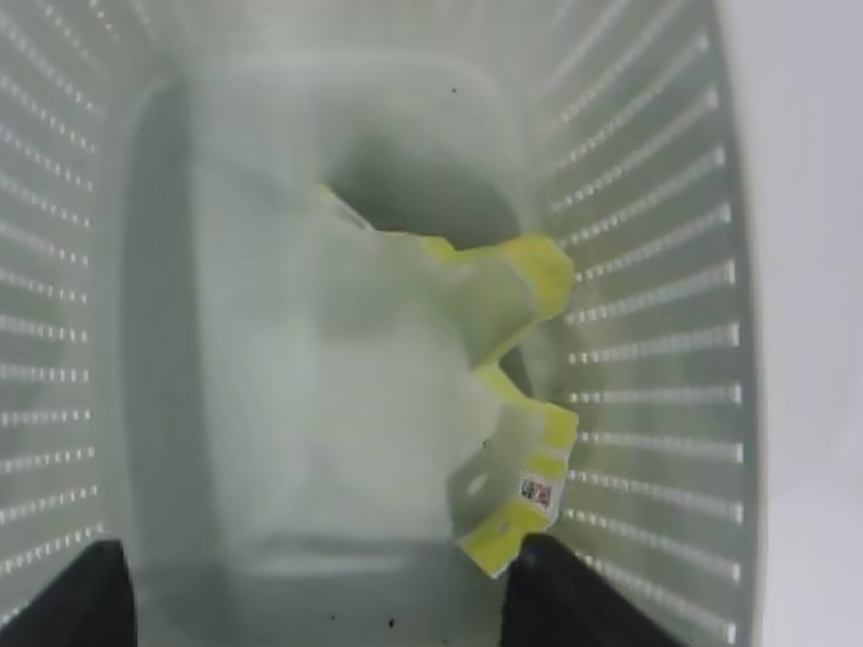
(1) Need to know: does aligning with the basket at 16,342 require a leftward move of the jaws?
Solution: Yes.
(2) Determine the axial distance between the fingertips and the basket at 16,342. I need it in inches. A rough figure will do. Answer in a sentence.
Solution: In the pointing direction, the distance still to close between the jaws and the basket at 16,342 is 4 inches.
